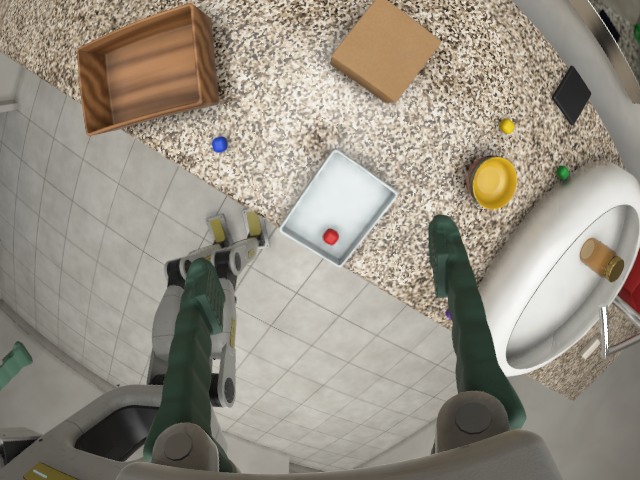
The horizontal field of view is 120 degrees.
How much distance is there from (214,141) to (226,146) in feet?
0.08

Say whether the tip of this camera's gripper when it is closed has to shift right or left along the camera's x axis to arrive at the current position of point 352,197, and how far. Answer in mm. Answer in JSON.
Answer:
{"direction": "right", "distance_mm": 59}

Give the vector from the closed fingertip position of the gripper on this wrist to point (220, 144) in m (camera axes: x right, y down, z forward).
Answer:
(-0.171, -0.175, 0.311)

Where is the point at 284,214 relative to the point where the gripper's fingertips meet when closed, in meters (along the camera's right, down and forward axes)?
(-0.067, -0.060, 0.393)

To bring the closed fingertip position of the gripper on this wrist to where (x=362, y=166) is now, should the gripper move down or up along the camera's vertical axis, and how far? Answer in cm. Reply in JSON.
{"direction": "up", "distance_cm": 14.0}

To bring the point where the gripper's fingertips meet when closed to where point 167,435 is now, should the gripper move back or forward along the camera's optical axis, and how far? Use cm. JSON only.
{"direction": "back", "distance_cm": 11.0}

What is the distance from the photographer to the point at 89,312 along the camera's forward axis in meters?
1.81

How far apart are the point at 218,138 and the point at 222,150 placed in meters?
0.02

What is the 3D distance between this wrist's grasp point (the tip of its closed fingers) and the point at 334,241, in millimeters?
386

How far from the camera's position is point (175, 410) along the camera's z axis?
7.8 cm

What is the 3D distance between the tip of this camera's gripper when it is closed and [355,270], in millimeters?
453

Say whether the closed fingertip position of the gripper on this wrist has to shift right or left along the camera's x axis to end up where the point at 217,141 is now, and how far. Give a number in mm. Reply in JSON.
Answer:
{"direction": "left", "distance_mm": 176}

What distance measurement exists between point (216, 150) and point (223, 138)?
0.02 metres

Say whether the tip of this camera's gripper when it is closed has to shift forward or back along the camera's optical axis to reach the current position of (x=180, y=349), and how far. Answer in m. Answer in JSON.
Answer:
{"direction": "back", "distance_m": 0.070}

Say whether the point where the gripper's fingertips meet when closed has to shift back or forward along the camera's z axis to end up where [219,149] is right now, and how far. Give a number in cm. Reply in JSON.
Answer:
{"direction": "forward", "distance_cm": 31.4}

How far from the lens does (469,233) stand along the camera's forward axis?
0.59 meters

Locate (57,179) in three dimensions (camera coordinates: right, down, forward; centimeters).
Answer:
(-164.9, -38.0, 139.5)

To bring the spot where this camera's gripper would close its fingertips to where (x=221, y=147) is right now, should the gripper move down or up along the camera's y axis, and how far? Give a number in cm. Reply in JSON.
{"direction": "up", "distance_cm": 17.1}

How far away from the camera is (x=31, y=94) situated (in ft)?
3.78

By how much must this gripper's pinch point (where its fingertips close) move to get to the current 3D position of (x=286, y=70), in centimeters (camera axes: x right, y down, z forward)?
(-5.8, -30.0, 28.6)
